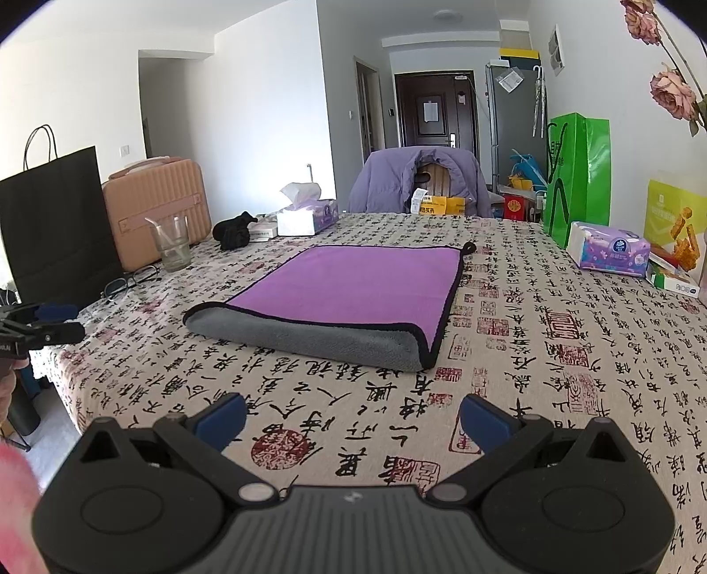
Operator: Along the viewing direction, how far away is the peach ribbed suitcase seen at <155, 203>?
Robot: Maybe 64.9 centimetres.
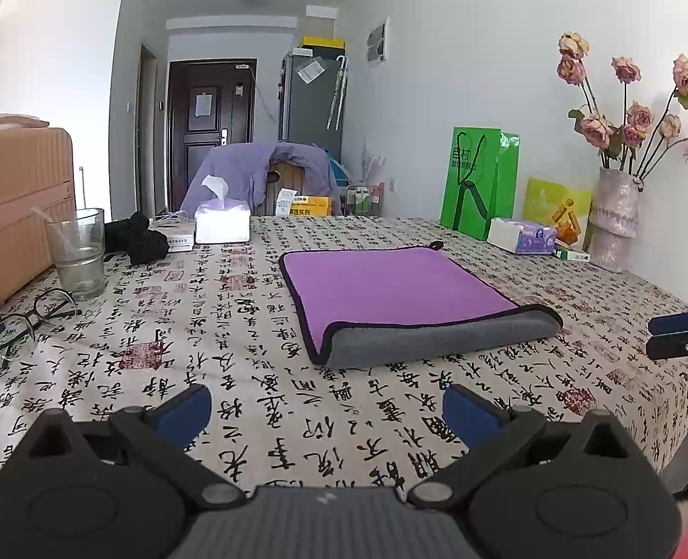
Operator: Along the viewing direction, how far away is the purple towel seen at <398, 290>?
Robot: Maybe 46.9 centimetres.
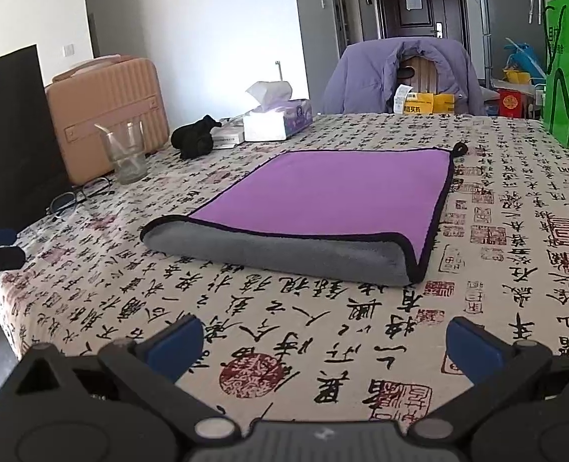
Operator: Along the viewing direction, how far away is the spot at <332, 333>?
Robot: Maybe 24.4 centimetres.
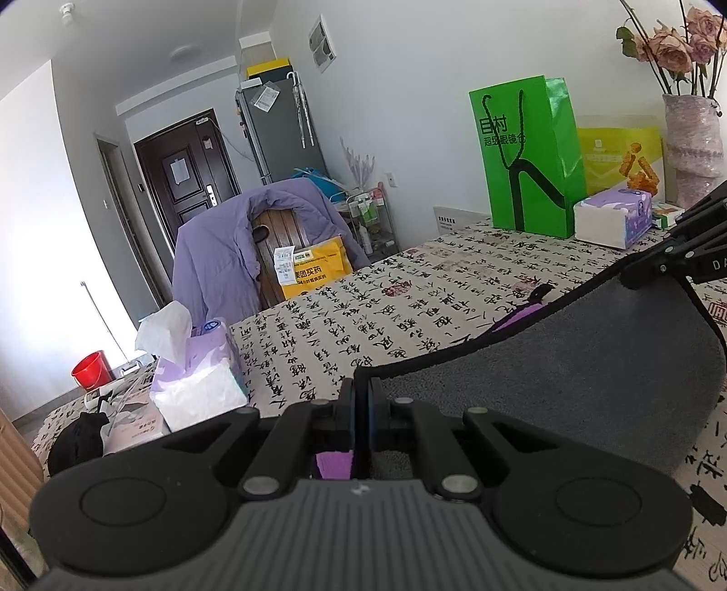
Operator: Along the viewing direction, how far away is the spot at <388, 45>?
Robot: Maybe 122.5 centimetres.
